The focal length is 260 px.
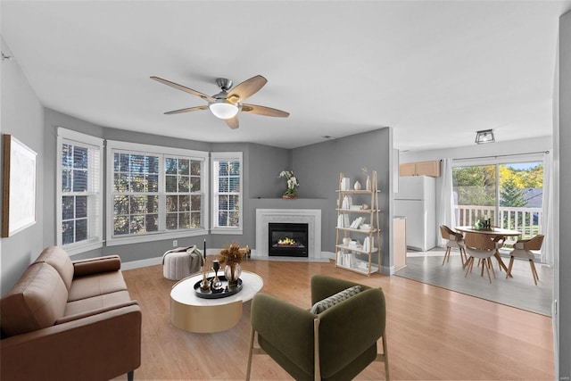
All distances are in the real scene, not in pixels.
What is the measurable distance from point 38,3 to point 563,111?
3.32m

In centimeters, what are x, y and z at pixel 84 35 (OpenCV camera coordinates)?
(-143, -110, 184)

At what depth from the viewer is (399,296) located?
349 centimetres

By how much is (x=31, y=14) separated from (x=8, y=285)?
2.05 metres

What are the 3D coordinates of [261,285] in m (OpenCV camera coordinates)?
(-0.27, 1.09, 3.00)

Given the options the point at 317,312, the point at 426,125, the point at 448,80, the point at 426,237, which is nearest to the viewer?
the point at 317,312

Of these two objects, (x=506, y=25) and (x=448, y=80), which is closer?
(x=506, y=25)

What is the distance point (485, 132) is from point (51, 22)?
18.7 feet

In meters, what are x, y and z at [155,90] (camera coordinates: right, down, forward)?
(-1.41, -1.08, 2.81)

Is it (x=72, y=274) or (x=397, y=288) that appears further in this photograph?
(x=397, y=288)

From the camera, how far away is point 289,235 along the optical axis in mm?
5582

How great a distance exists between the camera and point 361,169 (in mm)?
4828

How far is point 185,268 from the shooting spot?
4102 mm

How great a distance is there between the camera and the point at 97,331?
5.63 ft

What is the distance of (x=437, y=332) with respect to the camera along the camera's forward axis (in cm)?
260

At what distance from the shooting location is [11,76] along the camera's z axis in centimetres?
209

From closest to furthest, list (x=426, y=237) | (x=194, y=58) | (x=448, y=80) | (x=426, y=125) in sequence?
(x=194, y=58) < (x=448, y=80) < (x=426, y=125) < (x=426, y=237)

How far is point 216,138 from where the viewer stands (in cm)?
526

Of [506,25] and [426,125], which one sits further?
[426,125]

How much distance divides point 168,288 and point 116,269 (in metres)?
0.77

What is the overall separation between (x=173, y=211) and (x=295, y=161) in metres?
2.98

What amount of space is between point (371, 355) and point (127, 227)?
4540 mm

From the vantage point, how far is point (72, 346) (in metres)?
1.62
